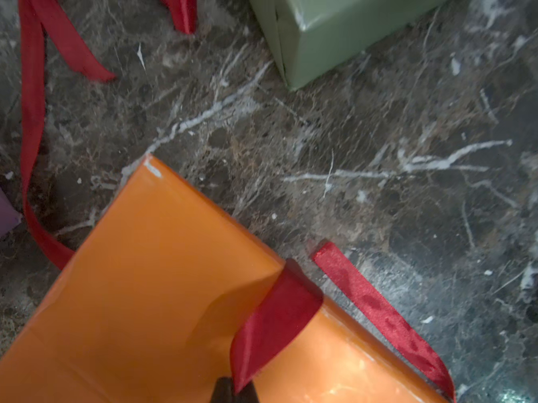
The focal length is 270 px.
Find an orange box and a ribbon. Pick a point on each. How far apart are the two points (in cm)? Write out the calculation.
Orange box: pixel (90, 400), depth ≈ 10.5 cm
Ribbon: pixel (331, 260), depth ≈ 20.9 cm
Gap in the image plane ≈ 13.9 cm
Depth gap = 20.9 − 10.5 = 10.4 cm
Distance = √(gap in the image plane² + depth gap²) = √(13.9² + 10.4²) = 17.4 cm
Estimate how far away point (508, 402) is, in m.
0.212
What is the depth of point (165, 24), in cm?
20.5
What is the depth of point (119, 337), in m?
0.103
